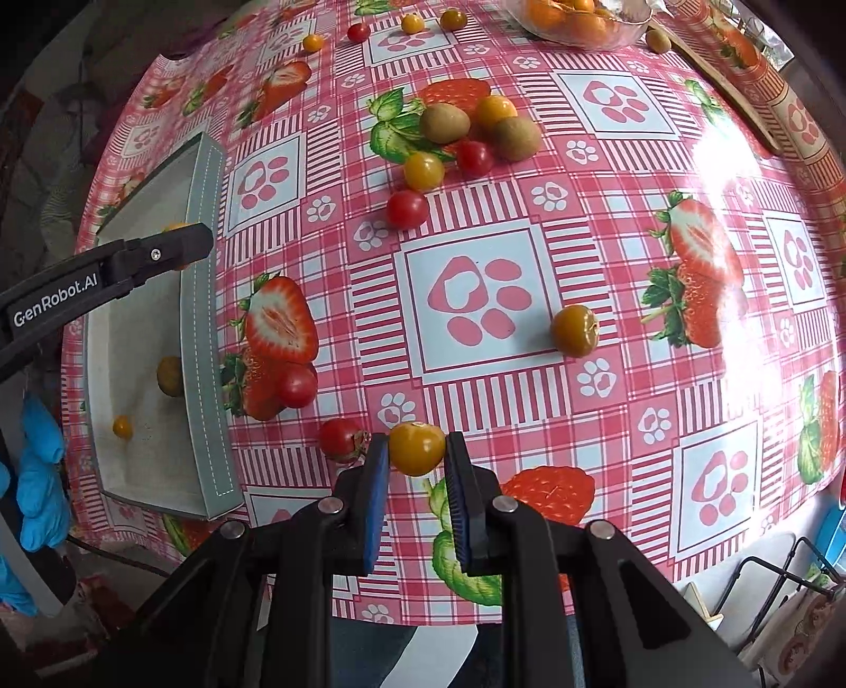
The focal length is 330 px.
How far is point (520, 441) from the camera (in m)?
0.143
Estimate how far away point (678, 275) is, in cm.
12.4
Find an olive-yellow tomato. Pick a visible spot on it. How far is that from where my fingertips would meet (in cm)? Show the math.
Where the fingertips would meet: pixel (417, 450), depth ~ 12.9 cm
Olive-yellow tomato: pixel (415, 445), depth ~ 10.9 cm
Forward = object depth - fingertip depth = 10.9 - 12.9 = -2.0 cm
Right of the fingertips ~ -0.1 cm
Down from the fingertips ~ -0.8 cm
Distance = sqrt(forward**2 + right**2 + down**2) = sqrt((-2.0)**2 + (-0.1)**2 + (-0.8)**2) = 2.2 cm
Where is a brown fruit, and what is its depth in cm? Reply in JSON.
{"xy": [515, 135], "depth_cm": 12.6}
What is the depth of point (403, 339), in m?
0.159
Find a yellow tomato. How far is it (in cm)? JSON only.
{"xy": [492, 108], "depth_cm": 13.3}
